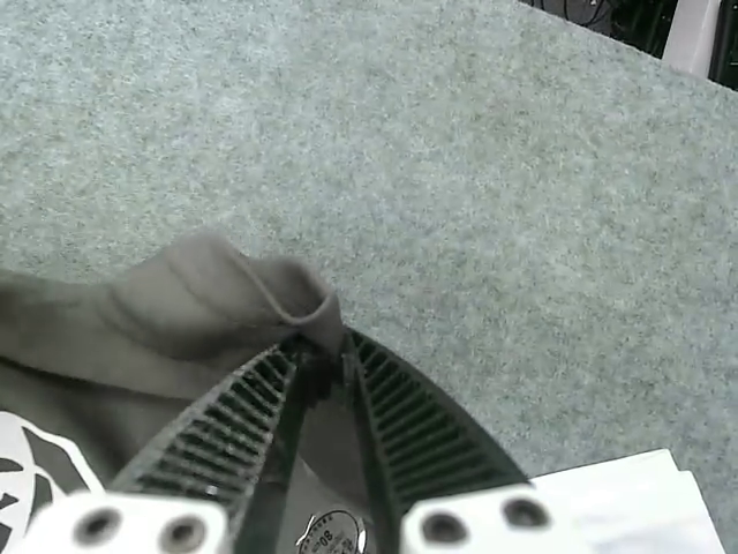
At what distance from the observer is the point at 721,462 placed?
239mm

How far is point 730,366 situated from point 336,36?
9.84 inches

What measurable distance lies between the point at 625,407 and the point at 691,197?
0.365 ft

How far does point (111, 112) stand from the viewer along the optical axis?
0.249m

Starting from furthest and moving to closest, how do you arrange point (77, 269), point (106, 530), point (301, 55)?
1. point (301, 55)
2. point (77, 269)
3. point (106, 530)

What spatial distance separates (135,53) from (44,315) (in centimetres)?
13.4

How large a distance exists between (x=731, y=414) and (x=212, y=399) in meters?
0.249

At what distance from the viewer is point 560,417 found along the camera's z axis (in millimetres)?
238

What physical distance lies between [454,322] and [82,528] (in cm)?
18.9

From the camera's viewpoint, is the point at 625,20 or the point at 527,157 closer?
the point at 527,157

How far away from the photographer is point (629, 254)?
256 mm

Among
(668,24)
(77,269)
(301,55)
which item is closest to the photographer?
(77,269)

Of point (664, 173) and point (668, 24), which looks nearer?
point (664, 173)

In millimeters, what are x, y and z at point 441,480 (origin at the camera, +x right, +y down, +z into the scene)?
(13, 34, 86)

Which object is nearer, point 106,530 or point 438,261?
point 106,530

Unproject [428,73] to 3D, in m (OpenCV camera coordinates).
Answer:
(0.033, -0.099, 0.266)

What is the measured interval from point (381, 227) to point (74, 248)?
13.9 cm

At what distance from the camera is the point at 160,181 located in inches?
9.62

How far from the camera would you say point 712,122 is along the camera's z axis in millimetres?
271

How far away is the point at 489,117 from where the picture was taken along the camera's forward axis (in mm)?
264

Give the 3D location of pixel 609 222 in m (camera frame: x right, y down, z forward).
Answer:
(0.121, -0.023, 0.258)

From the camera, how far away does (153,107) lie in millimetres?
252

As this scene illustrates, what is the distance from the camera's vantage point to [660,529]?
22.3cm
